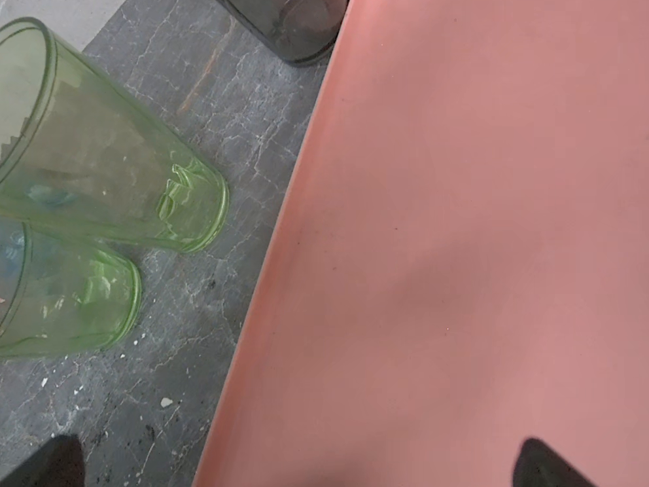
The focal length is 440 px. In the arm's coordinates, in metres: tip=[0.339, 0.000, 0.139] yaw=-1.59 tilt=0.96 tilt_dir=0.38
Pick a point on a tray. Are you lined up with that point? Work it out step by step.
Tray: at (614, 233)
Spot straight below the gripper: (428, 423)
Error right in the picture ≈ 0.087 m
Error up in the picture ≈ 0.071 m
Picture right, in the arm's axes = (cos(yaw), sin(yaw)) = (cos(-1.59), sin(-1.59)) = (-0.019, -1.000)
Picture up, in the arm's axes = (-sin(yaw), cos(yaw)) = (1.000, -0.019)
Move = error right × picture right + error up × picture up = 0.087 × (-0.019, -1.000) + 0.071 × (1.000, -0.019) = (0.069, -0.088) m
New position = tip + move = (0.339, 0.000) + (0.069, -0.088) = (0.408, -0.088) m
Distance to move = √(0.069² + (-0.088)²) = 0.112 m
Lined up (within 0.02 m)? 0.112 ≥ 0.02, so no
